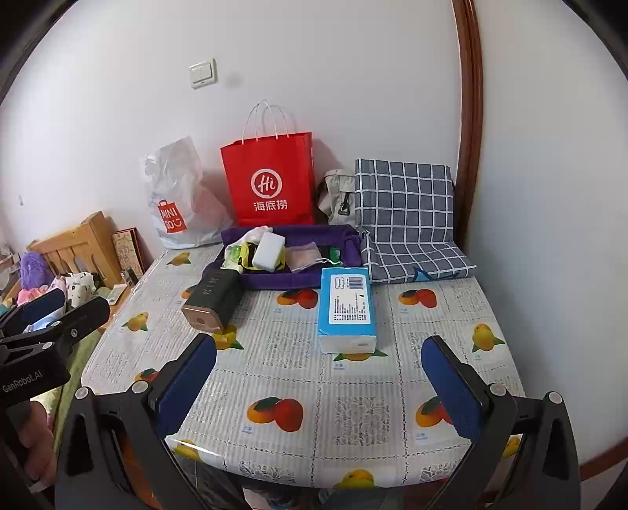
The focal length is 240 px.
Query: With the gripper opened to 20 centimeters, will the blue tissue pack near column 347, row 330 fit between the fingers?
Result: yes
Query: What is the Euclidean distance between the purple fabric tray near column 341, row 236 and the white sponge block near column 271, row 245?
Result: 20.2 centimeters
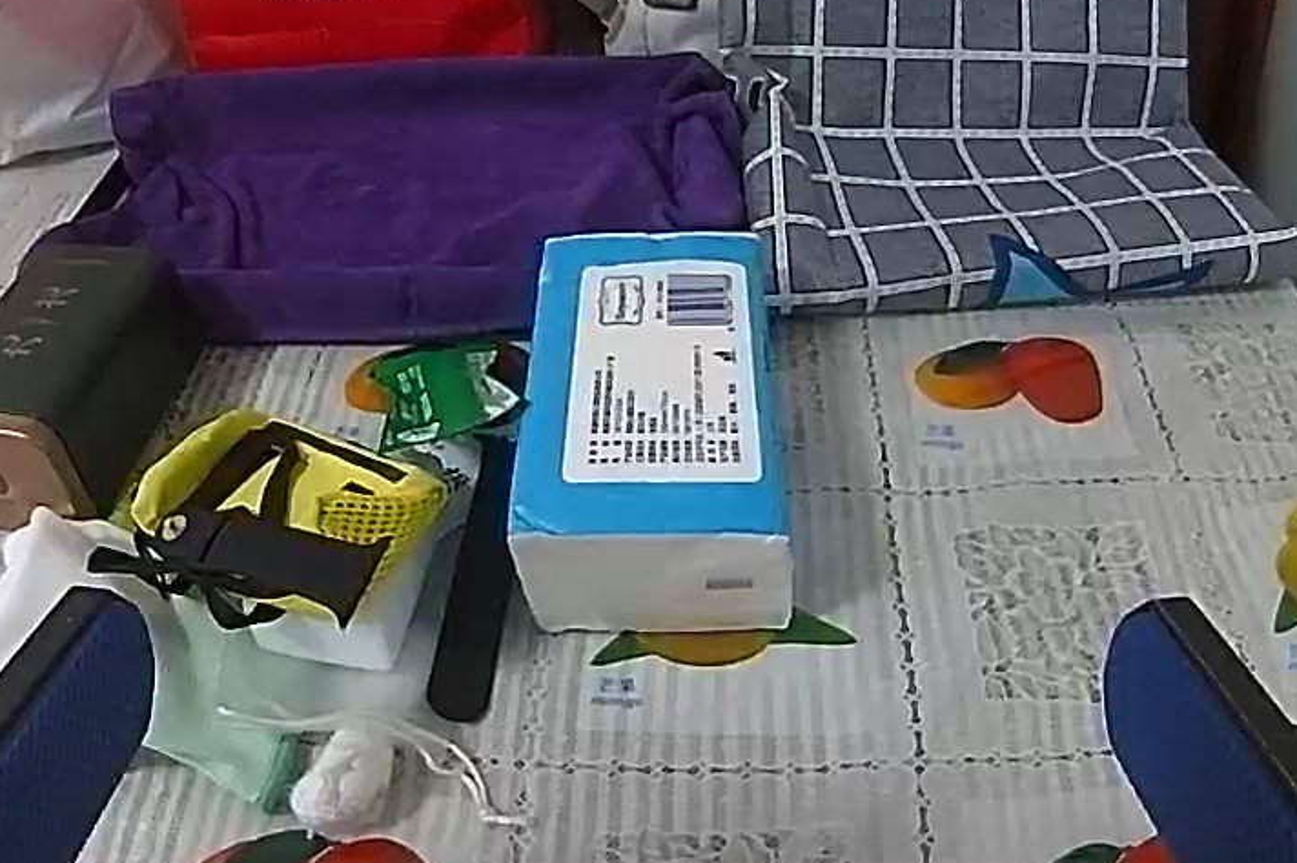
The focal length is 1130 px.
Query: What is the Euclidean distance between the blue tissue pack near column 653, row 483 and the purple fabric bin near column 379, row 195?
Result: 30.2 centimeters
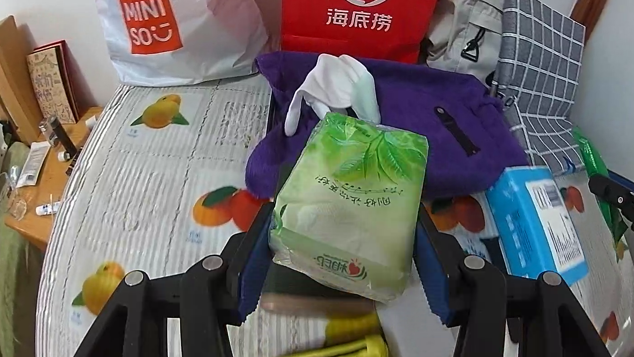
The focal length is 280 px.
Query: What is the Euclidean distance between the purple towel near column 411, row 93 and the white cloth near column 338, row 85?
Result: 13.9 centimeters
